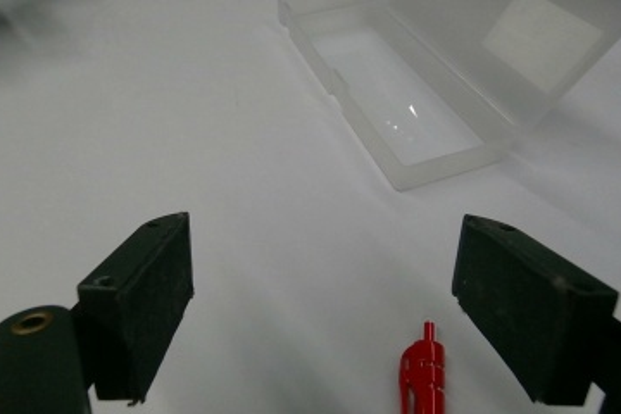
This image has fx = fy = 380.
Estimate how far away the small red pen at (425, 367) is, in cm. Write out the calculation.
Real span ≈ 1.6 cm
Endpoints: (399, 367), (444, 367)
Span in the image = 444 − 399 = 45 px
Distance from the camera = focal length × real span ÷ span in the image = 380 × 1.6 ÷ 45 = 13.5 cm
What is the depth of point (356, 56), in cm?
28.7
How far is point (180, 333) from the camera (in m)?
0.16
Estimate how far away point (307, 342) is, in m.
0.16
